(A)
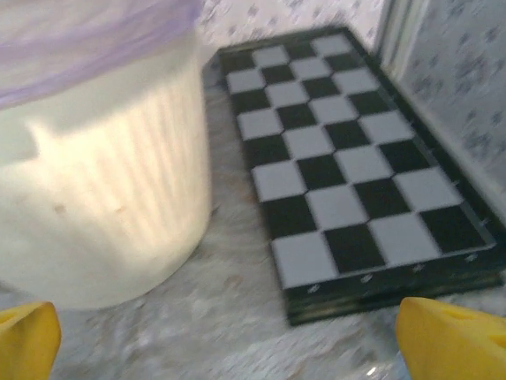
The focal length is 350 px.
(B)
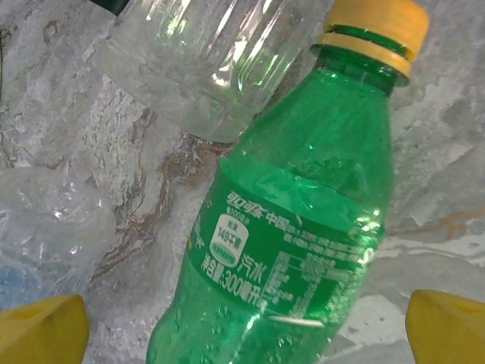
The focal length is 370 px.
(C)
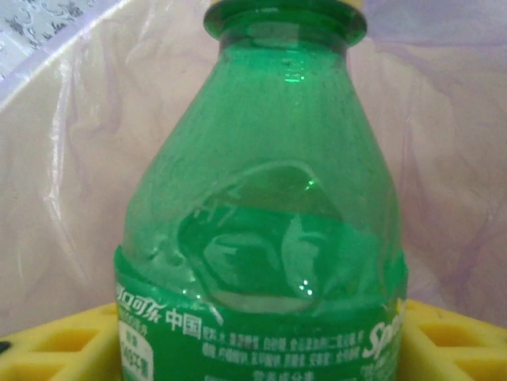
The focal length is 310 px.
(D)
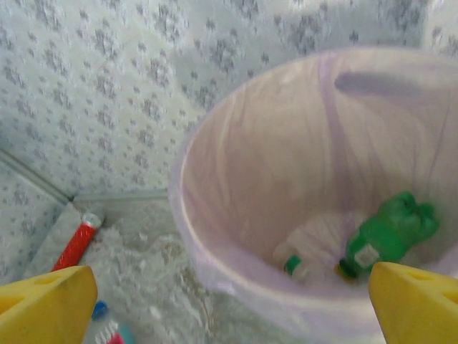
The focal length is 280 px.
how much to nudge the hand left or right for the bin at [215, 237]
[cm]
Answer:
1.3 to the left
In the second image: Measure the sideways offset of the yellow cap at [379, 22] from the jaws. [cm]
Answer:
3.7 to the right
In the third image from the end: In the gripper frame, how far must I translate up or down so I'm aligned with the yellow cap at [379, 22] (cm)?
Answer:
6.6 up
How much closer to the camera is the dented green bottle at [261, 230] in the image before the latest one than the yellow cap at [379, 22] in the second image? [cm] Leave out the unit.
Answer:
4.1
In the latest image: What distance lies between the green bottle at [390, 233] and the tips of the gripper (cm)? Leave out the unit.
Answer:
31.3
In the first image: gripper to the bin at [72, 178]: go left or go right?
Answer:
left
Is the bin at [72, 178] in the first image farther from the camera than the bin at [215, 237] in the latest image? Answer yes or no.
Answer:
No.
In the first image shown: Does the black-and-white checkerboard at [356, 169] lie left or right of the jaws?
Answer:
right
